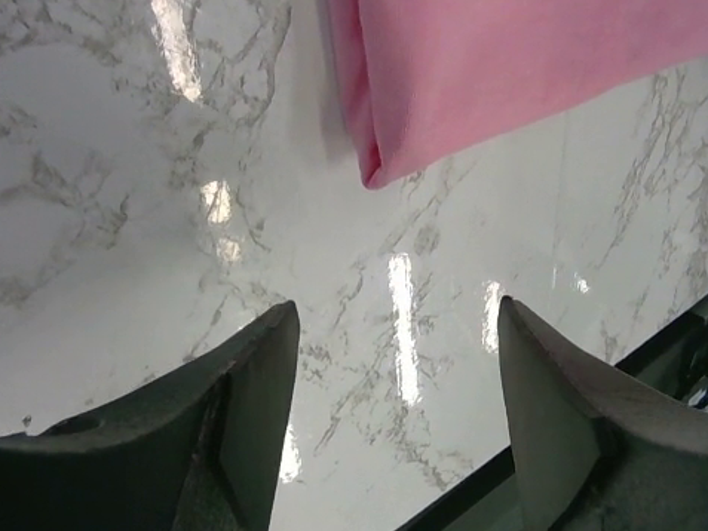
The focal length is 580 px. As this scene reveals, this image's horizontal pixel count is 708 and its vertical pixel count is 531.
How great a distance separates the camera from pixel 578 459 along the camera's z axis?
8.0cm

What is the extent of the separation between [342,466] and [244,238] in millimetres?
126

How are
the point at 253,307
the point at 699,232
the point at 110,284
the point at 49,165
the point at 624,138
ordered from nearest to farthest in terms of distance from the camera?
the point at 49,165 → the point at 110,284 → the point at 253,307 → the point at 624,138 → the point at 699,232

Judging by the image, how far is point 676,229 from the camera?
0.350 m

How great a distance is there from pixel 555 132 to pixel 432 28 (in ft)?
0.343

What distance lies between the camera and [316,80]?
166 mm

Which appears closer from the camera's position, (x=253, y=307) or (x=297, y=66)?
(x=297, y=66)

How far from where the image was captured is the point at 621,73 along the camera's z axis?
0.713 feet

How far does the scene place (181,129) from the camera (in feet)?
0.497

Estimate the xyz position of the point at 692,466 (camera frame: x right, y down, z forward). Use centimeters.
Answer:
(2.9, 1.7, 4.8)

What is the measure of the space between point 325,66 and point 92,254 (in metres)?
0.081

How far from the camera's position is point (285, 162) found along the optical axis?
0.173 metres

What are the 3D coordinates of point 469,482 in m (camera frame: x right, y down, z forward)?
(0.067, 0.126, 0.337)

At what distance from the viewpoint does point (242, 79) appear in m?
0.154

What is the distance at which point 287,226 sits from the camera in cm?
18.3

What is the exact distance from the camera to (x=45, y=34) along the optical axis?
0.127m

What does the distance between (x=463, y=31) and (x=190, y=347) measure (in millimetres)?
125

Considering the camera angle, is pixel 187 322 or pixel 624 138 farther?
pixel 624 138

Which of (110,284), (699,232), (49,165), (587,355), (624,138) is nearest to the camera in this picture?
(587,355)

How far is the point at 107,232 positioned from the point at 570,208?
20.5cm

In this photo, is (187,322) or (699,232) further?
(699,232)

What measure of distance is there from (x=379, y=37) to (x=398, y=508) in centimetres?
23.5

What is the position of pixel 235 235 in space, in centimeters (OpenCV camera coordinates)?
(-3.5, -0.9, 17.4)
